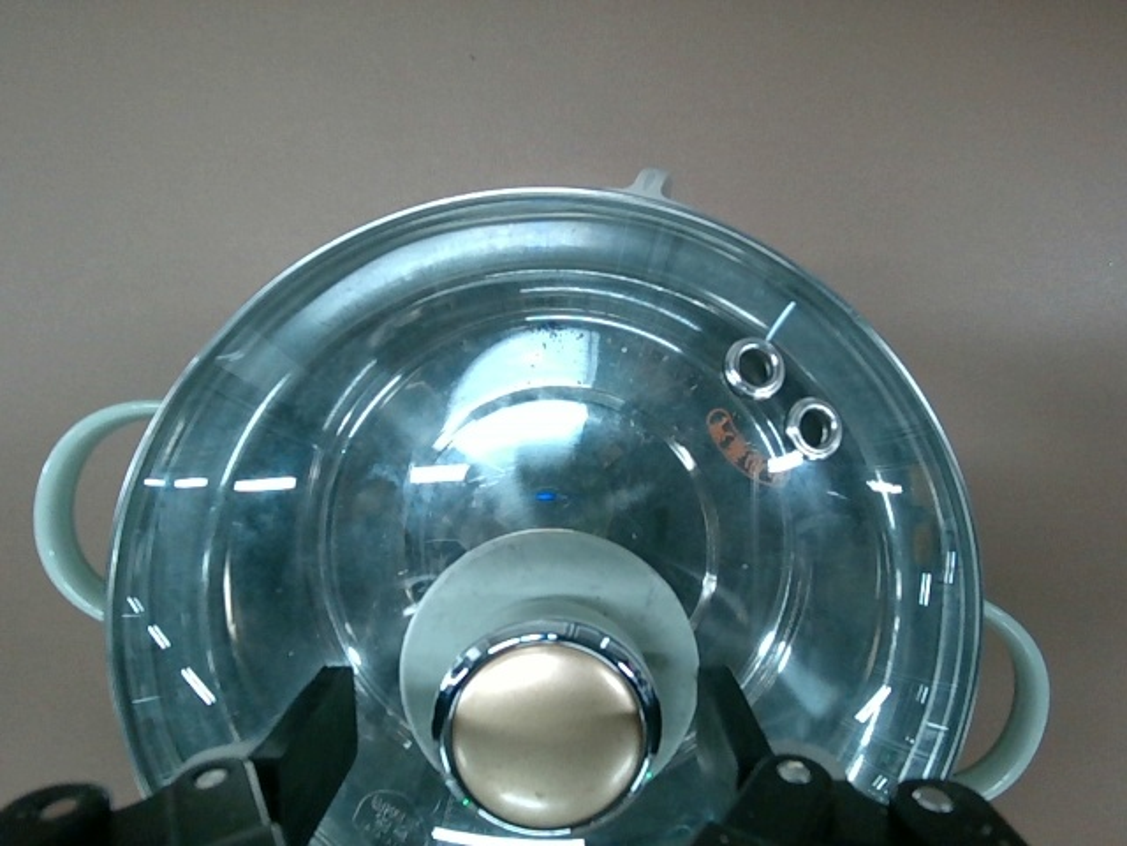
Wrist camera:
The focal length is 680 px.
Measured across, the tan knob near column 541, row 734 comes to 3.8 centimetres.
